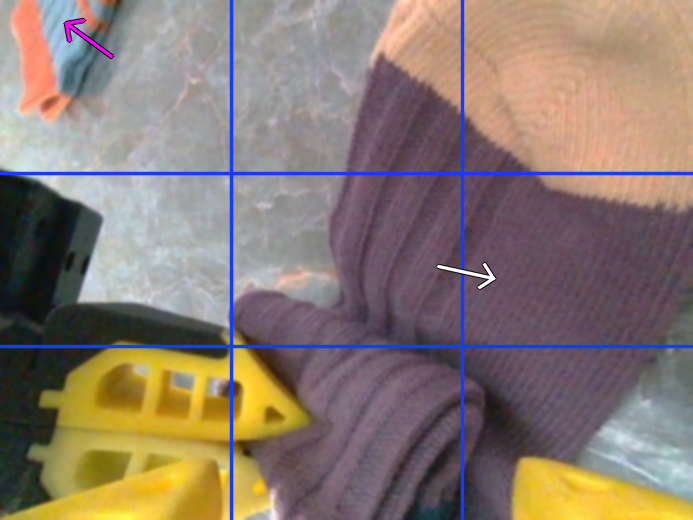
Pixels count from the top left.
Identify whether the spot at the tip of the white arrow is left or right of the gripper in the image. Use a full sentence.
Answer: For alignment with the spot at the tip of the white arrow, the direction of travel is right.
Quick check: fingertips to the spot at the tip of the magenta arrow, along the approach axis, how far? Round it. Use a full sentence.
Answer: The remaining forward travel before the fingers are even with the spot at the tip of the magenta arrow is 26 cm.
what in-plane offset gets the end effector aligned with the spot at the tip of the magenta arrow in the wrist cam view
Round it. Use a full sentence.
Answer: You point straight at the spot at the tip of the magenta arrow after moving 17 cm left and 8 cm up.
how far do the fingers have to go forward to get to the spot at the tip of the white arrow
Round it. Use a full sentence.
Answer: Along the tool axis, the spot at the tip of the white arrow sits beyond the tool tip by 4 cm.
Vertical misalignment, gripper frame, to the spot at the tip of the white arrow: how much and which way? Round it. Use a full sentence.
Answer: In the gripper frame, the spot at the tip of the white arrow's up/down displacement from the approach line is 2 cm up.
